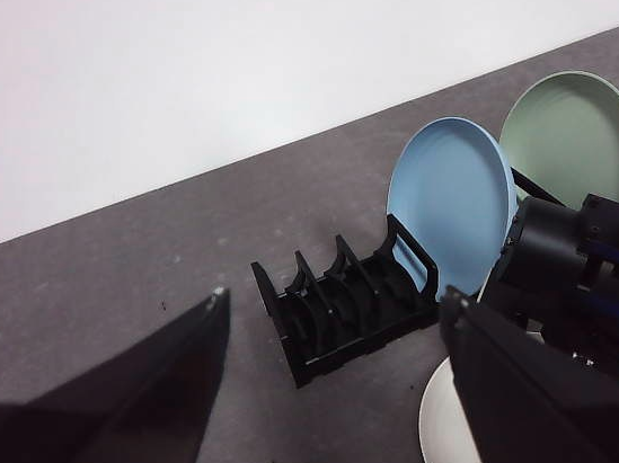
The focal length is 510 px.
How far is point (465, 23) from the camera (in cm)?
93.1
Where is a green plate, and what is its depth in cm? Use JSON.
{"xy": [572, 135], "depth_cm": 59.6}
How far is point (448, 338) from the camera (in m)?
0.130
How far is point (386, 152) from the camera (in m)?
0.844
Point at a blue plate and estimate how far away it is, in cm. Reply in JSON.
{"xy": [452, 192], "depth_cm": 57.2}
